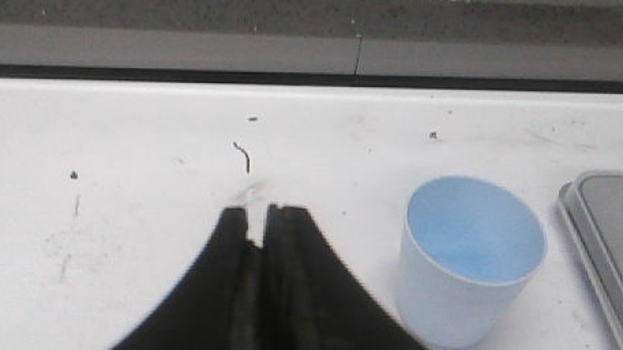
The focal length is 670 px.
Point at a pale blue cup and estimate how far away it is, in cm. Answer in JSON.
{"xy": [475, 243], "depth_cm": 41.3}
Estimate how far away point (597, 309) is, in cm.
42.4
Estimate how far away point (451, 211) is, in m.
0.41
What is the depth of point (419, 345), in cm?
7.6
